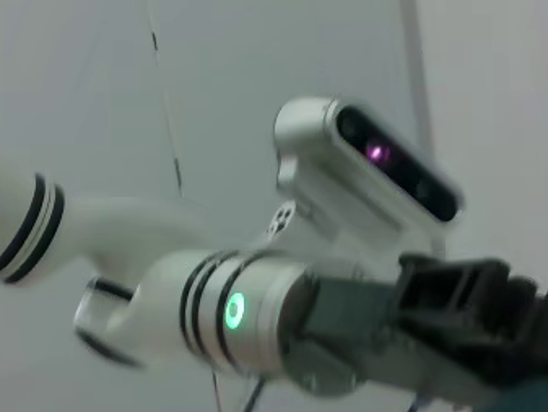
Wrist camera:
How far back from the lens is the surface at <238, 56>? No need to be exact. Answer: About 1.5 m.
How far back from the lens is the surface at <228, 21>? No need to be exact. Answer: About 1.4 m.
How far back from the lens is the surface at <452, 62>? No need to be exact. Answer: About 1.3 m.
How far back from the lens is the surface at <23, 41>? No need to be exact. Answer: About 1.4 m.
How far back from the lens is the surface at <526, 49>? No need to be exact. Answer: About 1.1 m.
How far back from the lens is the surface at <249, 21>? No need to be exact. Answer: About 1.4 m.
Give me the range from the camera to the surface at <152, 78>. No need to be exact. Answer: About 1.5 m.
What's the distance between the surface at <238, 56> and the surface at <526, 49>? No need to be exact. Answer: About 0.5 m.
